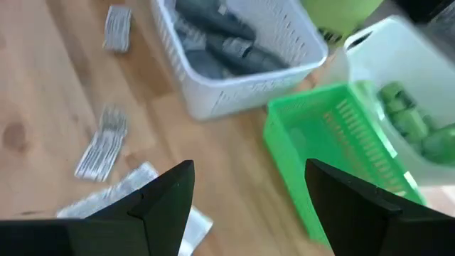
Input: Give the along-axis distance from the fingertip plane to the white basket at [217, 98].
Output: About 11.1 cm
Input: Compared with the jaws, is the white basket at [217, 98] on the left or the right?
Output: Left
